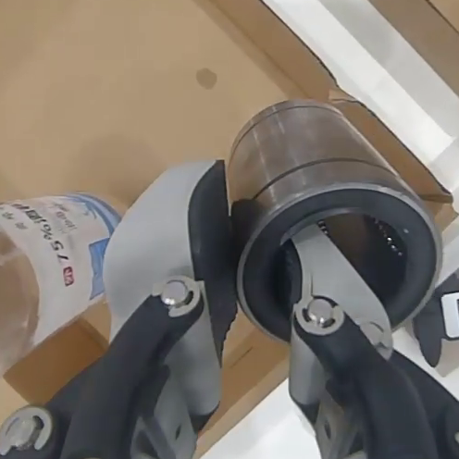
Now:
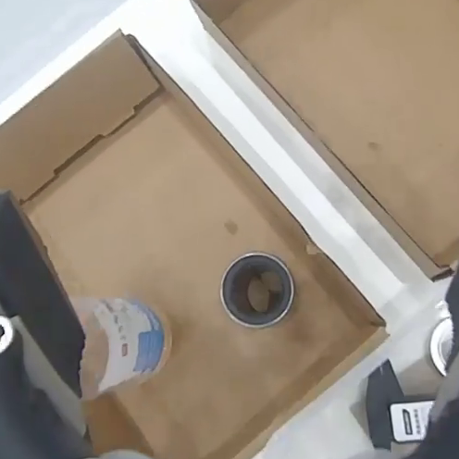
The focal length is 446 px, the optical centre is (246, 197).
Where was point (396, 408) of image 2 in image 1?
[449, 298]
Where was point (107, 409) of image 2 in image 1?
[71, 334]
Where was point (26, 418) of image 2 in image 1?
on the gripper
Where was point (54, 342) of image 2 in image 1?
on the gripper
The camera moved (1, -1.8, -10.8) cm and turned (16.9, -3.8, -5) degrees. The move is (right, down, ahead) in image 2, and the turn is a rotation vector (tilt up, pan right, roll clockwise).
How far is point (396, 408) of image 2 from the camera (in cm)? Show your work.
Same point in image 1: (449, 298)
Lens distortion: small
Corrected for the turn = (449, 298) rotated by (-16.9, 3.8, 5) degrees = (498, 481)
Shift in x = 498 − 396 = 102 px
Pixels from centre = 498 − 246 = 252 px
Depth = (focal length × move right − pixels from centre × move ahead) / shift = (446 × 1 − 252 × (-10.8)) / 102 = (446 − (-2721.6)) / 102 = 3167.6 / 102 = 31.1 cm
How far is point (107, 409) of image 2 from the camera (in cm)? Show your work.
Same point in image 1: (71, 334)
Lens distortion: small
Corrected for the turn = (71, 334) rotated by (-16.9, 3.8, 5) degrees = (64, 473)
Shift in y = 473 − 409 = 64 px
Pixels from centre = 473 − 197 = 276 px
Depth = (focal length × move down − pixels from centre × move ahead) / shift = (446 × (-1.8) − 276 × (-10.8)) / 64 = (-802.8 − (-2980.8)) / 64 = 2178 / 64 = 34.0 cm
